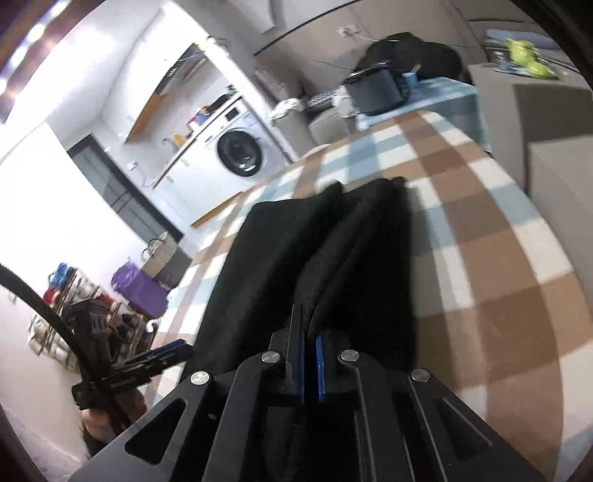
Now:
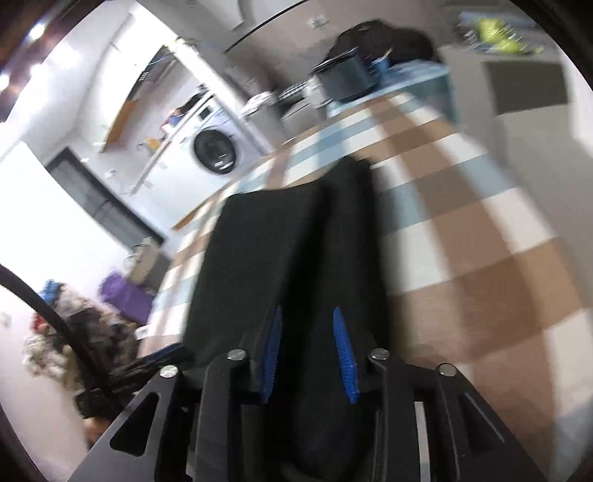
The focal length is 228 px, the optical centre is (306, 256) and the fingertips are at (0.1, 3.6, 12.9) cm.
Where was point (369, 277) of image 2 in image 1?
[398, 297]
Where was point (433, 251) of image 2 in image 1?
[460, 276]
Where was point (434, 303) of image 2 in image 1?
[457, 327]
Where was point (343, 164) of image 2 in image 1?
[374, 182]
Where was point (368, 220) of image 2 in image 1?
[398, 240]
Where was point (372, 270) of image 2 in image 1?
[401, 290]
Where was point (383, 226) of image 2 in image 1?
[412, 247]
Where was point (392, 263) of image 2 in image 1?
[420, 284]
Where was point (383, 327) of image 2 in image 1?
[407, 348]
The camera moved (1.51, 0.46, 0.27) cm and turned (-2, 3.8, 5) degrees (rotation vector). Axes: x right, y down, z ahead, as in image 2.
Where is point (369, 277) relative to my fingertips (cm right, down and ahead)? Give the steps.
Match in image 1: (398, 297)
Lens distortion: too large to triangulate
Depth by eye: about 16.8 cm
Right of the camera: about 4.8 cm
Down from the camera: about 1.7 cm
From the fingertips = (right, down, depth) - fingertips = (4.8, 1.7, 16.8) - (0.1, 3.6, 12.9) = (4.7, -1.9, 3.9) cm
Is that point where the fingertips would close? no
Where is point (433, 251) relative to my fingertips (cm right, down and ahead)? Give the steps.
Match in image 1: (460, 276)
Lens distortion: too large to triangulate
Depth by eye: about 16.3 cm
Right of the camera: about 10.2 cm
Down from the camera: about -0.4 cm
From the fingertips = (right, down, depth) - fingertips = (10.2, -0.4, 16.3) - (0.1, 3.6, 12.9) = (10.1, -4.0, 3.4) cm
Is that point where the fingertips would close? no
